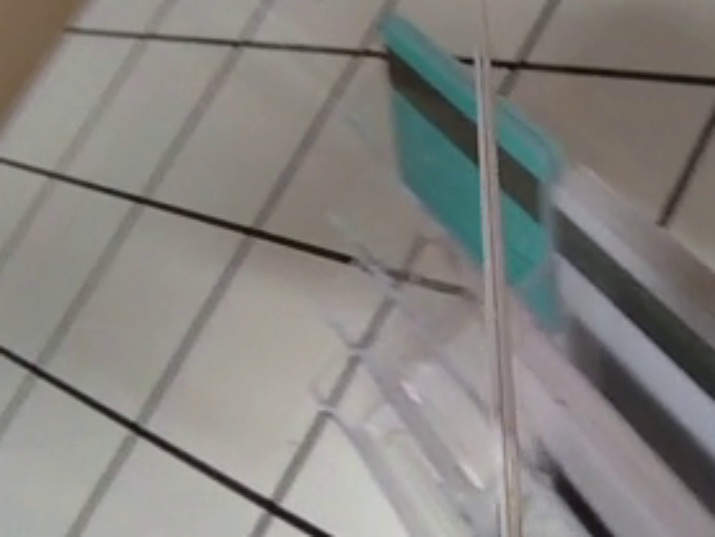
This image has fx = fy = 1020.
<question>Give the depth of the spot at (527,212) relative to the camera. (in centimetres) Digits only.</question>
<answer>23.2</answer>
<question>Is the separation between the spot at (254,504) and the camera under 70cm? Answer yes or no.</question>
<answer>Yes.</answer>
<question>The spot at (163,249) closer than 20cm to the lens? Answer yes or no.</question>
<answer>No.</answer>
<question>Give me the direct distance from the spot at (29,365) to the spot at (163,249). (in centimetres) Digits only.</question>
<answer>9.6</answer>
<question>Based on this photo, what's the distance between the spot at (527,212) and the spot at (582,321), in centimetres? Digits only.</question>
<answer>2.9</answer>
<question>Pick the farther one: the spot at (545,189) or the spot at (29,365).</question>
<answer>spot at (29,365)</answer>
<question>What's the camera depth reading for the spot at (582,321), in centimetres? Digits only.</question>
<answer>21.9</answer>
